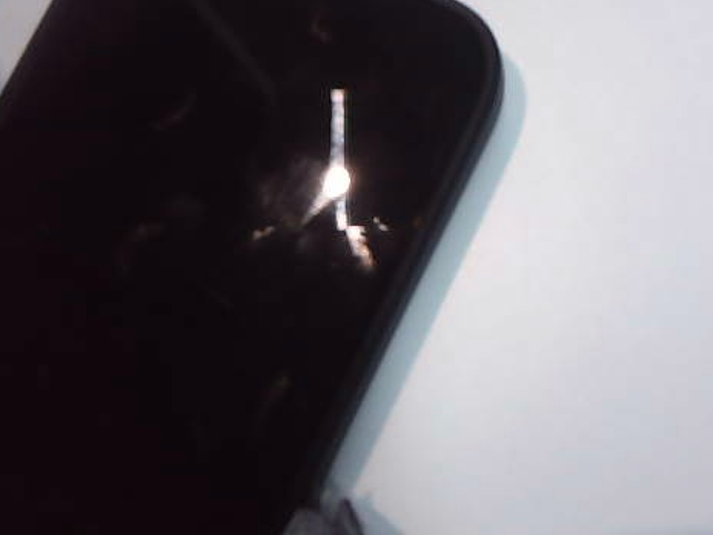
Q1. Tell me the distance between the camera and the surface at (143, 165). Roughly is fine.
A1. About 11 centimetres

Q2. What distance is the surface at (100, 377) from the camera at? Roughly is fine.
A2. About 11 centimetres

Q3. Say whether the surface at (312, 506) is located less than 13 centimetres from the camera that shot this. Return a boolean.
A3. True

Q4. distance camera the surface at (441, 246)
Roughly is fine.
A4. About 11 centimetres

